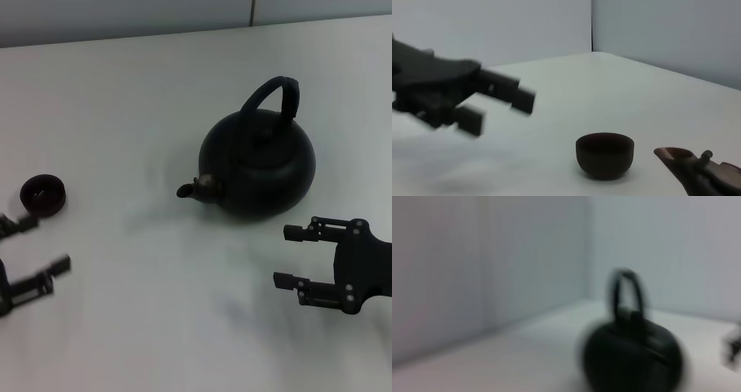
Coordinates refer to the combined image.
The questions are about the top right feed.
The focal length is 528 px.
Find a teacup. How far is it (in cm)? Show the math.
Position in the image: (605, 155)
Opposite edges: (576, 156), (633, 156)
Size in the image = 633 − 576 = 57 px
Actual size ≈ 4.8 cm
Distance from the camera = focal length × actual size / size in the image = 528 × 4.8 / 57 = 44.5 cm
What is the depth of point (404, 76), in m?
0.42
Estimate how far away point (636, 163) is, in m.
0.49
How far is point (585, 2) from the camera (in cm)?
97.5
